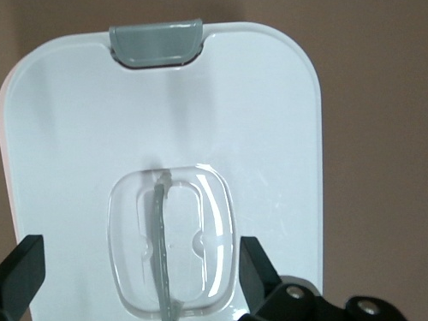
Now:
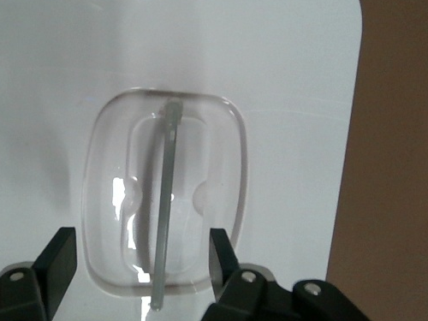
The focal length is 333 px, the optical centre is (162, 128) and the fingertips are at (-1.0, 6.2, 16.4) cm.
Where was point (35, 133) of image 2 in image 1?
[69, 210]
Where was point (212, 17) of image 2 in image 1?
[185, 108]
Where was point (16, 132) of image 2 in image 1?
[56, 211]
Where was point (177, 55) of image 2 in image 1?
[162, 141]
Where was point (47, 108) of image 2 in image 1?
[74, 192]
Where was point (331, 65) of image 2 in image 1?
[293, 127]
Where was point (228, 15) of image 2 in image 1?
[197, 104]
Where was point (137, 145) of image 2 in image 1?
[143, 210]
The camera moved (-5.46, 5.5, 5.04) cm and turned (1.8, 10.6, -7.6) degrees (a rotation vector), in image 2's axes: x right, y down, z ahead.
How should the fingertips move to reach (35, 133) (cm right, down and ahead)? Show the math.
Match in image 1: (69, 210)
Lens distortion: small
Without the rotation = (69, 210) rotated by (-1.8, -10.6, 7.6) degrees = (-15, 209)
Shift in y = 209 - 133 = 76 px
Pixels from centre = 209 - 128 = 81 px
Depth = (focal length · move down - pixels from centre · move ahead) / shift = (333 · 5.5 - 81 · 5.04) / 76 = (1831.5 - 408.24) / 76 = 1423.26 / 76 = 18.7 cm
Right of the camera = (x - centre x) · depth / focal length = (35 - 162) · 18.7 / 333 = -7.1 cm
Down from the camera = (y - centre y) · depth / focal length = (133 - 128) · 18.7 / 333 = 0.3 cm
From the fingertips = (right, down, depth) - fingertips = (-7.1, 0.3, 18.7) - (-1.0, 6.2, 16.4) = (-6.1, -5.9, 2.3) cm
Between the fingers? no
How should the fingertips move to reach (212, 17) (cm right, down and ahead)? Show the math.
Match in image 1: (185, 108)
Lens distortion: small
Without the rotation = (185, 108) rotated by (-1.8, -10.6, 7.6) degrees = (125, 118)
Shift in y = 118 - 17 = 101 px
Pixels from centre = 118 - 128 = -10 px
Depth = (focal length · move down - pixels from centre · move ahead) / shift = (333 · 5.5 - (-10) · 5.04) / 101 = (1831.5 - (-50.4)) / 101 = 1881.9 / 101 = 18.6 cm
Right of the camera = (x - centre x) · depth / focal length = (212 - 162) · 18.6 / 333 = 2.8 cm
Down from the camera = (y - centre y) · depth / focal length = (17 - 128) · 18.6 / 333 = -6.2 cm
From the fingertips = (right, down, depth) - fingertips = (2.8, -6.2, 18.6) - (-1.0, 6.2, 16.4) = (3.8, -12.4, 2.2) cm
Between the fingers? no
